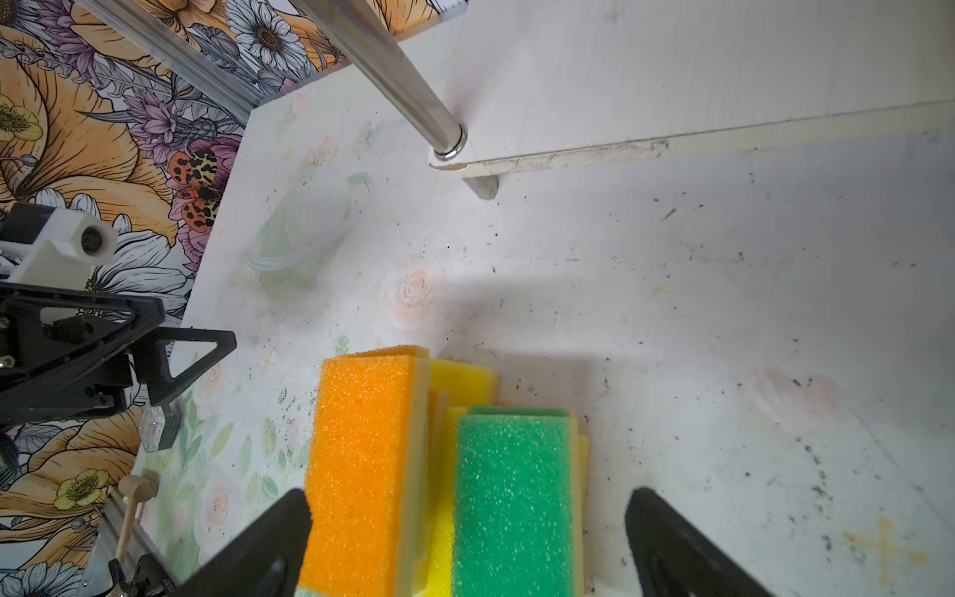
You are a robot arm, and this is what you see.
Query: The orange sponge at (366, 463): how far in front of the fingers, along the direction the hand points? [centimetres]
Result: 6.2 cm.
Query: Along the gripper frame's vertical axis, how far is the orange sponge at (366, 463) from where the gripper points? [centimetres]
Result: Down 5.8 cm.
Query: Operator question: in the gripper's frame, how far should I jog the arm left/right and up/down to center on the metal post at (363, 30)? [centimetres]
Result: Left 5.9 cm and up 13.4 cm.
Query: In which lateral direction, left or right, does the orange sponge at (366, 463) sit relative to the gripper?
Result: Left.
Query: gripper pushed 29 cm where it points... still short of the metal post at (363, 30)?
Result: Nope.
